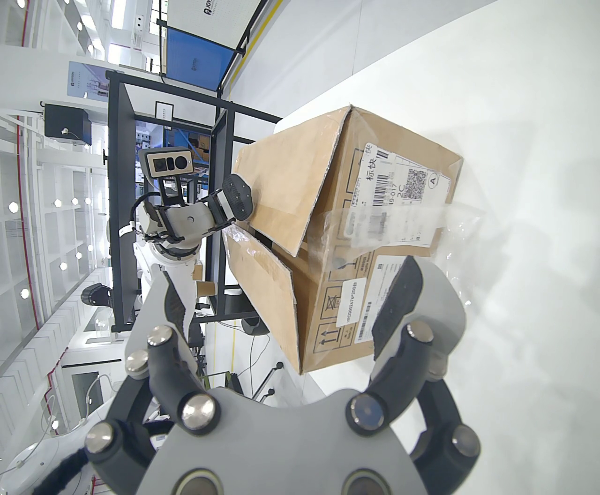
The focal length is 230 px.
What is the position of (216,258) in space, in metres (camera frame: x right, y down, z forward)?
(-0.317, 0.061, 0.919)

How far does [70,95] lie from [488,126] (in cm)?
393.0

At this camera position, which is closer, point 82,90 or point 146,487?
point 146,487

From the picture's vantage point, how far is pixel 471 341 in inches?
9.29

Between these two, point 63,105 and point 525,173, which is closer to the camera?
point 525,173

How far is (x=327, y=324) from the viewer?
0.221 meters

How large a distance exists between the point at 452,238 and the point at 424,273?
0.209 m

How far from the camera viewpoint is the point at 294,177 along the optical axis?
0.695 ft

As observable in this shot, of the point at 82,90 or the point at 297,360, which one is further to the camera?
the point at 82,90

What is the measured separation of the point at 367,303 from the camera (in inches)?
9.43

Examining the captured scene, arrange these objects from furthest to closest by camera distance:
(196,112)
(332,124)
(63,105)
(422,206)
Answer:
(196,112) > (63,105) > (422,206) > (332,124)

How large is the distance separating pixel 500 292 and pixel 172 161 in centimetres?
42.1

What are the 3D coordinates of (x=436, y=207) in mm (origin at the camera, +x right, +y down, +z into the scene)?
(154, -39, 241)

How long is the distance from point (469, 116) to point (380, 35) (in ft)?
4.402

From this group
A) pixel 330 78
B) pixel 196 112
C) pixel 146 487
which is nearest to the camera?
pixel 146 487

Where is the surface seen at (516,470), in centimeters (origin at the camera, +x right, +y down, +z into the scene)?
(21.9, 22.2, 18.7)

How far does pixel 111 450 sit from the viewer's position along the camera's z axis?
0.053 m

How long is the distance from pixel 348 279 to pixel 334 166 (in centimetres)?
10.5

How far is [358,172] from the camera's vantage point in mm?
184

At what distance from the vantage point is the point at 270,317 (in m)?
0.260

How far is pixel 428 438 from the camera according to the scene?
0.063m

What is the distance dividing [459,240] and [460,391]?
169mm

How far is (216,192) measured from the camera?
30.9 cm
